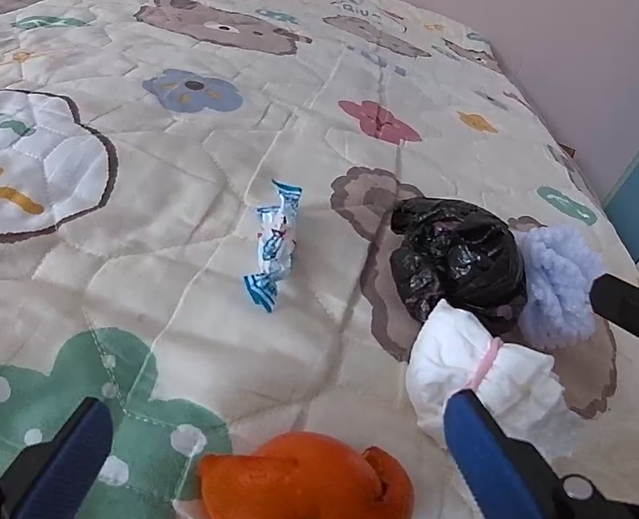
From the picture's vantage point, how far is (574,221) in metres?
0.41

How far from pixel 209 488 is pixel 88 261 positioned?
0.370 feet

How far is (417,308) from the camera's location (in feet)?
0.65

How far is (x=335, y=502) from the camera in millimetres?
99

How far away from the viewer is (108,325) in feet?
0.49

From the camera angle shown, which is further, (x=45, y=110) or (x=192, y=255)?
(x=45, y=110)

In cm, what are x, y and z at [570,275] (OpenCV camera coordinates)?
(13.3, 0.7, 19.9)

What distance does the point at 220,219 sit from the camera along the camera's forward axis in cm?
21.4

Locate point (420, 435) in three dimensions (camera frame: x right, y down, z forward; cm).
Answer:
(4.3, 7.1, 16.2)

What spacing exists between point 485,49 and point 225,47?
3.504 ft

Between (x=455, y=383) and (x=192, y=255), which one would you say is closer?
(x=455, y=383)

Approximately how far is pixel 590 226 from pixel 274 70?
15.19 inches

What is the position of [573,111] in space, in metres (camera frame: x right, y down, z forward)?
(0.960, -0.558, 1.341)

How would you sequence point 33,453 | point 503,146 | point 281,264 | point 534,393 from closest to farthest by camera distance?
point 33,453, point 534,393, point 281,264, point 503,146

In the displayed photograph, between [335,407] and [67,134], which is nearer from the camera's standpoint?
[335,407]

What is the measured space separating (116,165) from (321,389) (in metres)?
0.16

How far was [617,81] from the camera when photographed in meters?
1.21

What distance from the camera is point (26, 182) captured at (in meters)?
0.18

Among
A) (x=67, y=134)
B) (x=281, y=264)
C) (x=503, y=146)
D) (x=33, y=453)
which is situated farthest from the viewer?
(x=503, y=146)

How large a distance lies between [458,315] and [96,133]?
0.22m

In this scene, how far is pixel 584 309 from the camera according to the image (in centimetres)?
20.1

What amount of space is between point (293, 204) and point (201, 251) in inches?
2.09

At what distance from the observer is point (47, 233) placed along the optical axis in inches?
6.62
